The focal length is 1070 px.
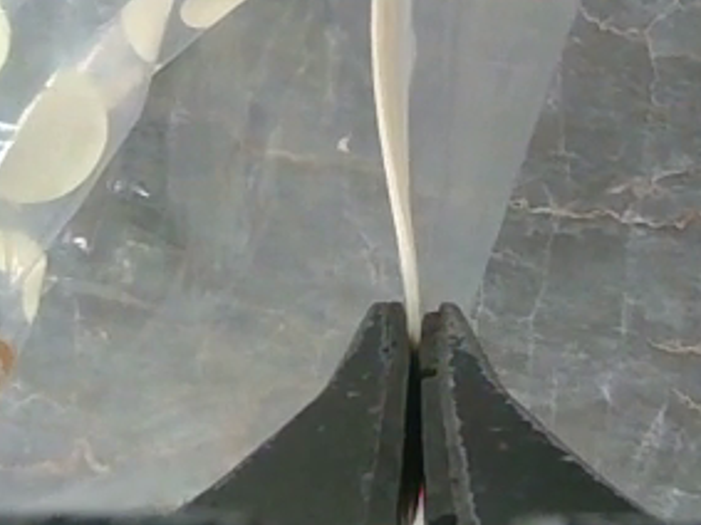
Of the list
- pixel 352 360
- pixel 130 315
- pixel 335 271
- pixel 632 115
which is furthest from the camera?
pixel 130 315

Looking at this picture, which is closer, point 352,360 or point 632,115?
point 352,360

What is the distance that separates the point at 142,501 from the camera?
0.272 metres

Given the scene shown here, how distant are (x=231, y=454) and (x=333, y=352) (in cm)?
3.6

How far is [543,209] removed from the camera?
23.4 cm

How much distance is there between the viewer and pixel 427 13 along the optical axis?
25.1 centimetres

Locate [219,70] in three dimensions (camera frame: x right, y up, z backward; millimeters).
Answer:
(-33, 50, -277)

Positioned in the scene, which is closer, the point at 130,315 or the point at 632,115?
the point at 632,115

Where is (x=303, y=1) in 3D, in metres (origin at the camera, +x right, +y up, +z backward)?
(-0.011, 0.066, -0.267)

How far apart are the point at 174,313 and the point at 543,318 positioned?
0.314ft

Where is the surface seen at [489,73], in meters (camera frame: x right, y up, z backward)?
(0.032, 0.044, -0.242)

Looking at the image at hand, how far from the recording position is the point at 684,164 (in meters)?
0.221

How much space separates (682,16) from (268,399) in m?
0.130

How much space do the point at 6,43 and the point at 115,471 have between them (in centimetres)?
12.4

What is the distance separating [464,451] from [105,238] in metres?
0.208

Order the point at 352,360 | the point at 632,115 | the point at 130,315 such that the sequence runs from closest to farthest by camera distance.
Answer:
1. the point at 352,360
2. the point at 632,115
3. the point at 130,315

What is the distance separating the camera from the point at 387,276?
24.9cm

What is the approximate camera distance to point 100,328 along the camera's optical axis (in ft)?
0.931

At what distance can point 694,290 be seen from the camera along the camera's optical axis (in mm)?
217

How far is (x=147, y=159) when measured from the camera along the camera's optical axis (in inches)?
11.15

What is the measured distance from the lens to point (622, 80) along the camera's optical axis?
0.750 ft

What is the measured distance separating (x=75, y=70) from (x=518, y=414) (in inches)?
8.81

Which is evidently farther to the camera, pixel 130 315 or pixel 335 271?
pixel 130 315
